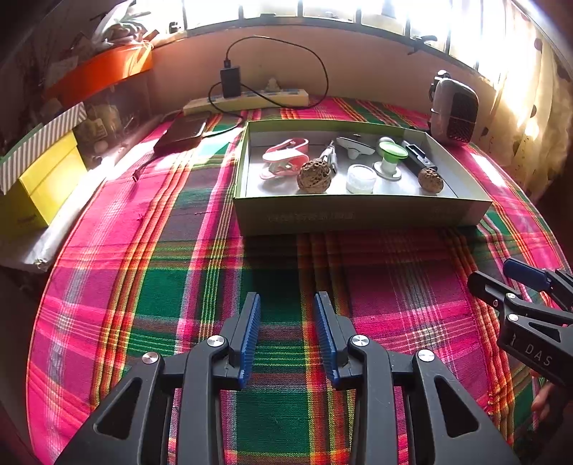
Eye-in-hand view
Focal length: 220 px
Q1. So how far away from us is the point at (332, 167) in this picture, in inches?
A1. Roughly 8.2 in from the viewpoint.

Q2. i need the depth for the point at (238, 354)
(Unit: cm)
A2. I'd say 7.4 cm.

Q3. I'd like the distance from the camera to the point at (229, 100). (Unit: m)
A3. It's 0.357 m away.

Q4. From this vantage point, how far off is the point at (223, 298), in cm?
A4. Approximately 13.0 cm.

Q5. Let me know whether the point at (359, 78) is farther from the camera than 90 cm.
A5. nope

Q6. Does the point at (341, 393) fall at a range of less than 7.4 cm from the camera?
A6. nope

